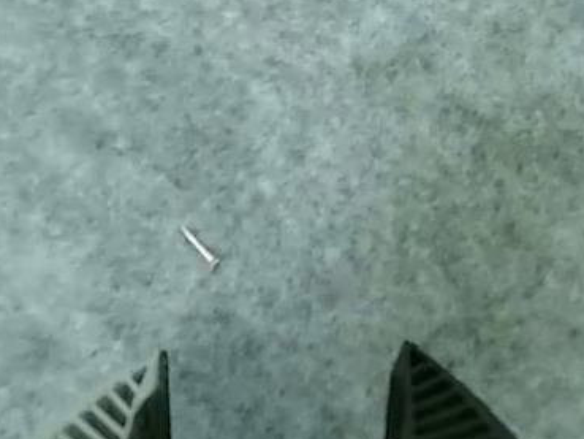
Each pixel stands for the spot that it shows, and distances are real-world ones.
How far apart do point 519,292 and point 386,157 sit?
38 millimetres

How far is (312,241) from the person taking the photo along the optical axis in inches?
5.24

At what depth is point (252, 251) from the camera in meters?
0.131

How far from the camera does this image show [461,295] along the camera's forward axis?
142 mm

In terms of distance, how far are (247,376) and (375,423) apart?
2.8cm

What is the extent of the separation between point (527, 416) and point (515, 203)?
0.043 m

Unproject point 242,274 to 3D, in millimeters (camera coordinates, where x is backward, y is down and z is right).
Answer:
(-132, 10, -9)

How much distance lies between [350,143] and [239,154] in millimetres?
21

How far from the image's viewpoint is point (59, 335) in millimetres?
134

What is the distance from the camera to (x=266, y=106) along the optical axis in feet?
0.443

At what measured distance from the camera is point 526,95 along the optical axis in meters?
0.145

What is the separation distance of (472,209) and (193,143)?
0.054 m

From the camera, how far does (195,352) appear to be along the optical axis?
13.6cm

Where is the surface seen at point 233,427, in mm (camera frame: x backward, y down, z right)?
(-139, 41, -11)

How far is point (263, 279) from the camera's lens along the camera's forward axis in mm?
133

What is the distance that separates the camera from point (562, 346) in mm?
149

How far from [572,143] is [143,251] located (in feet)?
0.282

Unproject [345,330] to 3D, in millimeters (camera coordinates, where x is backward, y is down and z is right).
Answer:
(-138, 21, 10)
